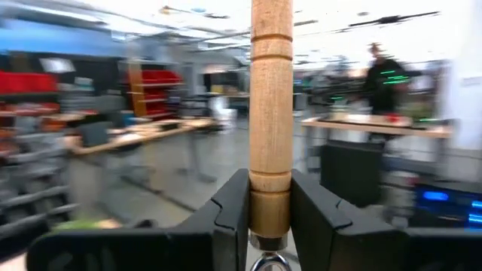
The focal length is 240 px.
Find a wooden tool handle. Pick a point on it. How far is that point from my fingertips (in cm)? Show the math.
Where the fingertips would meet: at (265, 178), depth: about 10.9 cm
Wooden tool handle: at (272, 11), depth: about 8.8 cm
Forward = object depth - fingertip depth = 8.8 - 10.9 = -2.1 cm
Right of the fingertips: about 0.0 cm
Down from the fingertips: about -6.4 cm
Straight-line distance = sqrt(forward^2 + right^2 + down^2) = sqrt((-2.1)^2 + 0.0^2 + (-6.4)^2) = 6.7 cm
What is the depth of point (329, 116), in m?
2.52
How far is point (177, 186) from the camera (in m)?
3.10
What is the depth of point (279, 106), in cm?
8.8
